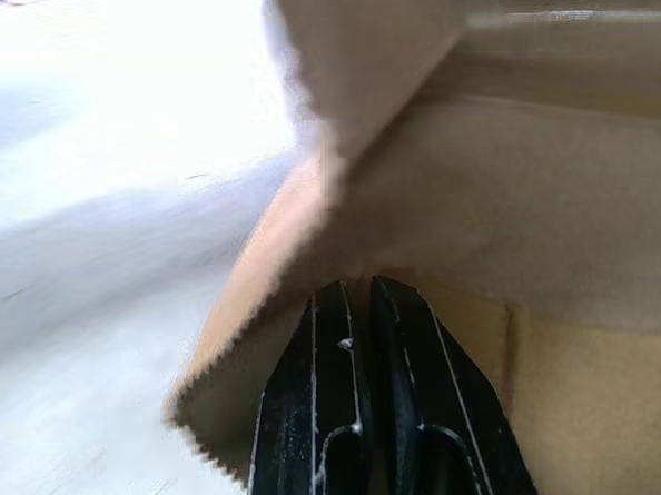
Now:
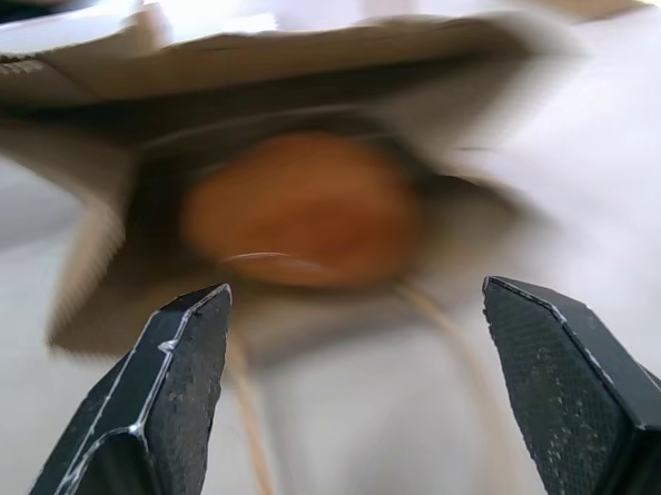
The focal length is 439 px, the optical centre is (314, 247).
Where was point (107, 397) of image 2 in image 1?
on the gripper
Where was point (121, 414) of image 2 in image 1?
on the gripper
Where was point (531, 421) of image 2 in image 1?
on the gripper
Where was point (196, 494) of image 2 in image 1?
on the gripper
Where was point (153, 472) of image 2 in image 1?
on the gripper
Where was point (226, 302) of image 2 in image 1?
on the gripper
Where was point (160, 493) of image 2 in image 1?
on the gripper
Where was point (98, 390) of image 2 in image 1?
on the gripper
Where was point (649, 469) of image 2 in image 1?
on the gripper
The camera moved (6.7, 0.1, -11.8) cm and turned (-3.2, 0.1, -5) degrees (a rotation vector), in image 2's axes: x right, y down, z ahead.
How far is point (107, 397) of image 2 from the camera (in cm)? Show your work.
Same point in image 1: it moves with the camera, so can't triangulate
Depth: about 6.2 cm
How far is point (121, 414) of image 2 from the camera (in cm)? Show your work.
Same point in image 1: it moves with the camera, so can't triangulate
Depth: about 5.9 cm
